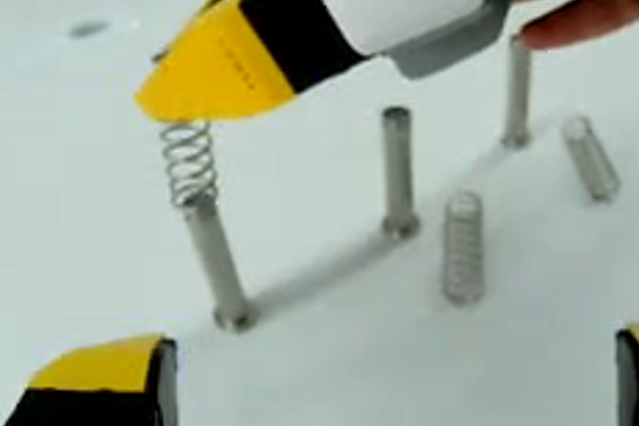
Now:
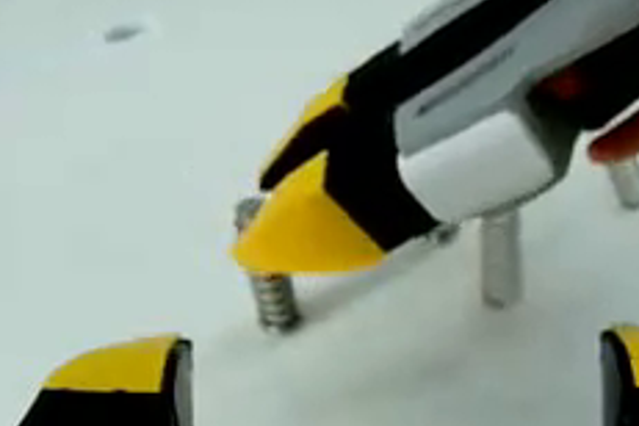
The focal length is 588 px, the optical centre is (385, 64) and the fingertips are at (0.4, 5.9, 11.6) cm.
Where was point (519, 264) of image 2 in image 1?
[485, 257]
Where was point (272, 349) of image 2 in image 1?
[237, 344]
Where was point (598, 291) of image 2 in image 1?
[569, 282]
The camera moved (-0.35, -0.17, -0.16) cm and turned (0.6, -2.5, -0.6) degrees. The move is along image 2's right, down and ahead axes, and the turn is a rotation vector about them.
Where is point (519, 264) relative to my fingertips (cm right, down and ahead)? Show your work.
Same point in image 1: (485, 257)
Lens distortion: too large to triangulate
Estimated depth ~ 22.5 cm
Right of the camera ~ 5.5 cm
Down from the camera ~ 8.1 cm
Offset = (right, down, depth) - fingertips = (5.5, 8.1, 22.5) - (0.4, 5.9, 11.6) = (5.1, 2.2, 10.9) cm
Is that point where the fingertips would close? no
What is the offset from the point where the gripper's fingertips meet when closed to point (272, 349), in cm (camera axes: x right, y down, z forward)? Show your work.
Same point in image 1: (237, 344)
Lens distortion: significant, but it mostly cancels in the depth
With the camera's turn undone = (237, 344) rotated by (-0.6, 2.5, 0.6) degrees = (260, 347)
Parallax in x = 260 - 272 = -12 px
Pixels from centre = 260 - 385 = -125 px
Depth = (focal length * move right - pixels from centre * move ahead) / parallax = (588 * (-0.35) - (-125) * (-0.16)) / (-12) = (-205.8 - 20) / (-12) = -225.8 / (-12) = 18.8 cm
Right of the camera ~ -4.0 cm
Down from the camera ~ 10.1 cm
Offset = (right, down, depth) - fingertips = (-4.0, 10.1, 18.8) - (0.4, 5.9, 11.6) = (-4.4, 4.2, 7.2) cm
Is that point where the fingertips would close? no
